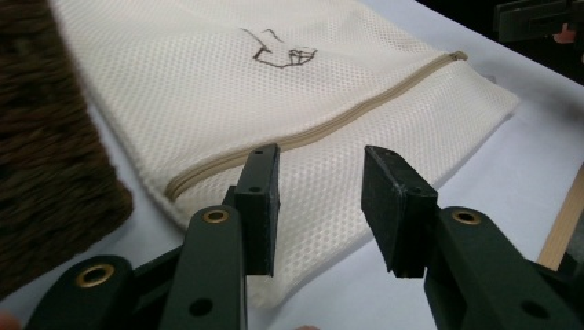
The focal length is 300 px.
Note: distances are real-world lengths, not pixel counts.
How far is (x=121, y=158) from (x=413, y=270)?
0.480 feet

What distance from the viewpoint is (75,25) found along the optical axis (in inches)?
8.25

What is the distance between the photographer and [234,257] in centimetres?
6.0

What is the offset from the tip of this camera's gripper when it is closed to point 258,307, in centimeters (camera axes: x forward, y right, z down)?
(1.0, -2.4, 5.2)

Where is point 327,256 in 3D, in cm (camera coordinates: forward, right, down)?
(14.4, 1.7, 4.4)

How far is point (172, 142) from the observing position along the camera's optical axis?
16.7 cm

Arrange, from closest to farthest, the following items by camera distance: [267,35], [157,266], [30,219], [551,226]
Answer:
[157,266], [30,219], [551,226], [267,35]

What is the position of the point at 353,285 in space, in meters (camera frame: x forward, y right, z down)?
(0.139, 0.028, 0.056)

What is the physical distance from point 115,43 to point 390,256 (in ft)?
0.712

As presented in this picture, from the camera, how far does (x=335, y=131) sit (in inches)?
7.74

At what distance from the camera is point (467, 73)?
26.2 centimetres

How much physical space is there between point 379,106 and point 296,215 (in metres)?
0.118

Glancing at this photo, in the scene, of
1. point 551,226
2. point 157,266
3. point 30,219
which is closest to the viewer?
point 157,266

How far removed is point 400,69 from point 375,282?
18.1cm

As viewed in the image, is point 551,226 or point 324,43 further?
point 324,43

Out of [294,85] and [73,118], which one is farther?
[294,85]

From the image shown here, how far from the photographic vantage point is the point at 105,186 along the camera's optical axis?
4.27 inches

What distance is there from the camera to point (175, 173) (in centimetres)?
15.2

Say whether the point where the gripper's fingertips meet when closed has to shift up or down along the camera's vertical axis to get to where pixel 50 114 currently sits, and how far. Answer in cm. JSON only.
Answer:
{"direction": "up", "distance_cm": 2.1}

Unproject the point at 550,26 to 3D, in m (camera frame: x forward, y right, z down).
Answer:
(0.240, 0.208, -0.112)

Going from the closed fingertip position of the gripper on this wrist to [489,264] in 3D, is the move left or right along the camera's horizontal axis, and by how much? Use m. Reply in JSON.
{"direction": "right", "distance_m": 0.027}

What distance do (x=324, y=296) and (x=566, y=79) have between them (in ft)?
1.286

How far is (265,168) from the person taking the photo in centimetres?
9.2

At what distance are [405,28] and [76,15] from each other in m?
0.320

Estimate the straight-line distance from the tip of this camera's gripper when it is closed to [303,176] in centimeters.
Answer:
4.8

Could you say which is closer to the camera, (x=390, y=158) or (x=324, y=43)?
(x=390, y=158)

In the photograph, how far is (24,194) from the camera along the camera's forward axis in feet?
0.291
